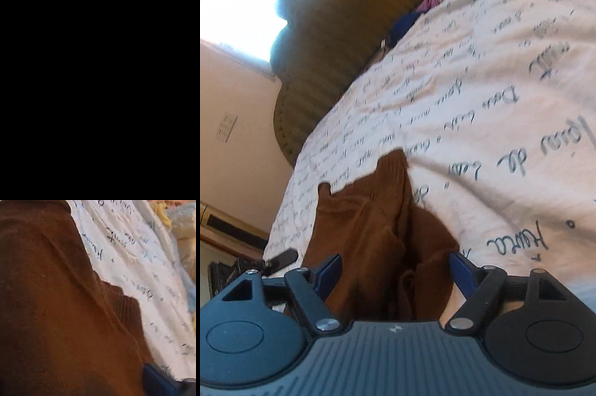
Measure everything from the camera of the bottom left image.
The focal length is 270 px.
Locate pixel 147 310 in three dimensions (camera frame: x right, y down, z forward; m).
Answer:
(0.069, 0.016, 0.368)

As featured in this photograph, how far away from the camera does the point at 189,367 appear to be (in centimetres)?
40.3

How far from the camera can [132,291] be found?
1.137ft

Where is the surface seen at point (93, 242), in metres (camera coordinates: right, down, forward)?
(-0.005, -0.065, 0.312)

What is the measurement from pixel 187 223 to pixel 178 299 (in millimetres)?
428

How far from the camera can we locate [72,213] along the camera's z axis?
30.0cm

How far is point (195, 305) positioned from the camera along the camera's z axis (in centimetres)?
63.4

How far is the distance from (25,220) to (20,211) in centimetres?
1.3

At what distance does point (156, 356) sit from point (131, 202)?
38.0 cm

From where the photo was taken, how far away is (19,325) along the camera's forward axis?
12.6cm

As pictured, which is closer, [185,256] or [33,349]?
[33,349]

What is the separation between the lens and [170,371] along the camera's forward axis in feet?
1.125

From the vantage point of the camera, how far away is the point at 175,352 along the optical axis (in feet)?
1.252

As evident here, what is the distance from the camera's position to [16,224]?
0.518 ft

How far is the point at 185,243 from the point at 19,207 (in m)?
0.753

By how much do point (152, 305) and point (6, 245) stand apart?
278 millimetres

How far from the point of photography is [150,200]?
82.0 centimetres

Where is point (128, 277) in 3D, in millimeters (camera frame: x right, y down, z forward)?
(42, -27, 363)

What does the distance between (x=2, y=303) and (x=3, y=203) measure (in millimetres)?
82
